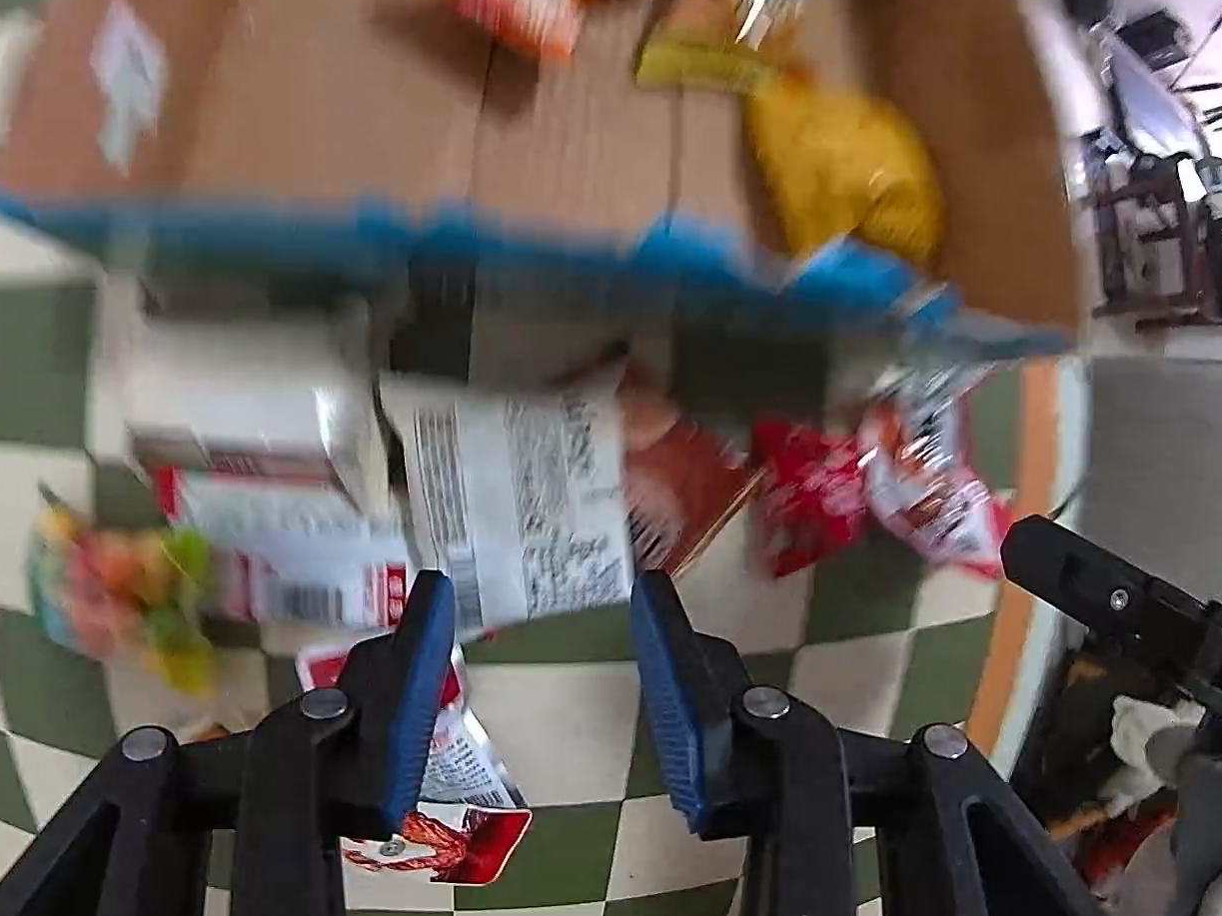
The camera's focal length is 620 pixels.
At a 40 millimeters opening, is the white printed packet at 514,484 too wide for the gripper fingers?
Answer: Yep
quick one: in the image, would the white printed packet go down or up to get to the cardboard box at 247,78?
Answer: Up
Locate the white printed packet first; is the cardboard box at 247,78 on its left or right side in the image?
Answer: Left
